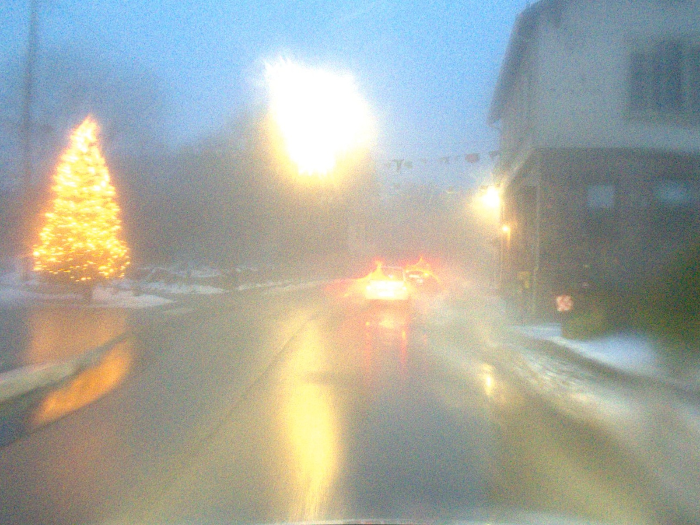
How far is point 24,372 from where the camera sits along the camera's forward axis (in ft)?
27.3

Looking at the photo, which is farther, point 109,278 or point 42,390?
point 109,278

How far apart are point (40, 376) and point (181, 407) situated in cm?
262

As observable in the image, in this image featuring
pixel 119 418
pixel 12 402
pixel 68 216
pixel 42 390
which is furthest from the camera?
pixel 68 216

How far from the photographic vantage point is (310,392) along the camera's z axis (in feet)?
26.9

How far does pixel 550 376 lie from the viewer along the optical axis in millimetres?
9030

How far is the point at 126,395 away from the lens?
789cm

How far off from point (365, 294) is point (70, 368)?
50.9 feet

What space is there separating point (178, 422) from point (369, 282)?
1801 cm

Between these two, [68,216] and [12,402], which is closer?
[12,402]

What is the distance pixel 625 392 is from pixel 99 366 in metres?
7.23

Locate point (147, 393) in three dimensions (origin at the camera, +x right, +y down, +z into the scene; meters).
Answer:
(-2.23, 1.38, 7.84)

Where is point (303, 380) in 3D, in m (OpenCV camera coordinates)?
(-0.58, 1.40, 8.81)

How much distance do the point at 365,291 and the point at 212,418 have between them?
17.7m

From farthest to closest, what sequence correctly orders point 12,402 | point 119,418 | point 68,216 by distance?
point 68,216 > point 12,402 > point 119,418

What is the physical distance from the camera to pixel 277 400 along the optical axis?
7673 mm

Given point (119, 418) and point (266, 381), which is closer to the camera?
point (119, 418)

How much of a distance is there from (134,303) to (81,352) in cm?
1146

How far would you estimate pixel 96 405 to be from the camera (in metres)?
7.10

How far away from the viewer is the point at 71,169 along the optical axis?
2221 centimetres

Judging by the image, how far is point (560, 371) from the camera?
374 inches

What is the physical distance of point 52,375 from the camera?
8838 millimetres

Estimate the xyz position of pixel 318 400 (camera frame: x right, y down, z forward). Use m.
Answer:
(-0.35, 1.46, 7.87)
